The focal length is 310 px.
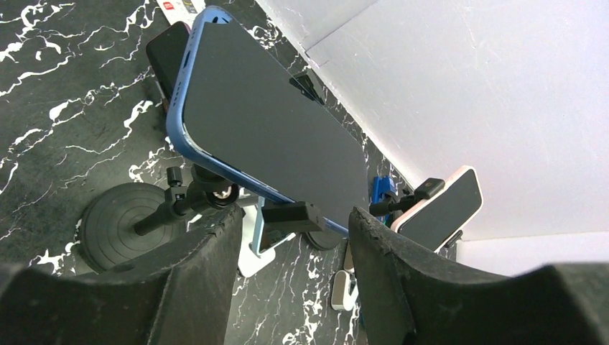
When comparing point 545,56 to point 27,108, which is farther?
point 545,56

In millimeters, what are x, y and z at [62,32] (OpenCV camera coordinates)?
(-277, -167, 359)

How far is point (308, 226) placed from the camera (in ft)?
0.46

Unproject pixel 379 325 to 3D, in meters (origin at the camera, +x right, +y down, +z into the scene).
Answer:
(0.024, 0.044, 0.090)

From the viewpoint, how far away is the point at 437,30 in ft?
1.83

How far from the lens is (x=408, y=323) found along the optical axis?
6.7 cm

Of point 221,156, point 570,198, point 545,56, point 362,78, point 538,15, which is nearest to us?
point 221,156

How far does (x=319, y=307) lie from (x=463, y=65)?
1.712 feet

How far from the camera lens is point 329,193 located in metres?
0.17

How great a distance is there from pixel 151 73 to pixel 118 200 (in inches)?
7.23

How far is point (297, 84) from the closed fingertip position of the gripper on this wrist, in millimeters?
68

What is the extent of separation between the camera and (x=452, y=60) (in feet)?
1.93

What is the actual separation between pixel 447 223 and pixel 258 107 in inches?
14.35

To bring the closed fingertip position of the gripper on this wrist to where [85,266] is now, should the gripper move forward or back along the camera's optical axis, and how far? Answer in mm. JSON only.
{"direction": "forward", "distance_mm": 172}

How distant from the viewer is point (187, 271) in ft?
0.25

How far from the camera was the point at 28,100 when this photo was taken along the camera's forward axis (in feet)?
1.06

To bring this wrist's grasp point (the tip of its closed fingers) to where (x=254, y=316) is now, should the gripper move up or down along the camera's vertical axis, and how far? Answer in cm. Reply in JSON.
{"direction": "down", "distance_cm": 18.3}

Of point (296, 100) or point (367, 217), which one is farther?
point (296, 100)

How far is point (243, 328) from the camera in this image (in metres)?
0.42

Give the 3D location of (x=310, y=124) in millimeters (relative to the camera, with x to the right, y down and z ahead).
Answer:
(6, -27, 168)

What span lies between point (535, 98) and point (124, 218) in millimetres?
726

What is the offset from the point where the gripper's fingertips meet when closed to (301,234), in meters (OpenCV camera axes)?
(0.007, 0.085, 0.390)

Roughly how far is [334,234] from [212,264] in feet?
1.62

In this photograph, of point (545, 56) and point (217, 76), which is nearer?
point (217, 76)

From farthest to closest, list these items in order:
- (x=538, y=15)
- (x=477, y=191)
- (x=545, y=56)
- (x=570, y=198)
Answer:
(x=570, y=198)
(x=545, y=56)
(x=538, y=15)
(x=477, y=191)

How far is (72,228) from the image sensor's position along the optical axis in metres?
0.32

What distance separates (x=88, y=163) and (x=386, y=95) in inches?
22.72
